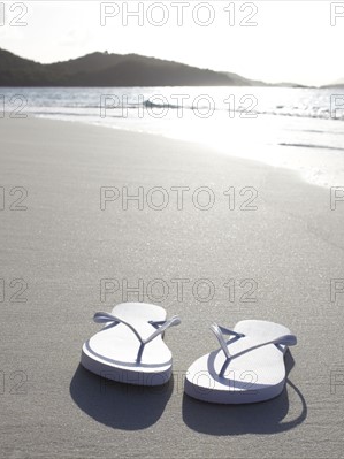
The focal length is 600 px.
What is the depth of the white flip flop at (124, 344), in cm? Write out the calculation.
Endpoints: (80, 354), (172, 354)
Actual size ≈ 10.4 cm
Size in pixels = 172 - 80 = 92 px
Depth = focal length * actual size / size in pixels = 600 * 10.4 / 92 = 67.8 cm
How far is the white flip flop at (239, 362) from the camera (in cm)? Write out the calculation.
Endpoints: (185, 373), (287, 373)
Actual size ≈ 11.2 cm
Size in pixels = 287 - 185 = 102 px
Depth = focal length * actual size / size in pixels = 600 * 11.2 / 102 = 65.9 cm
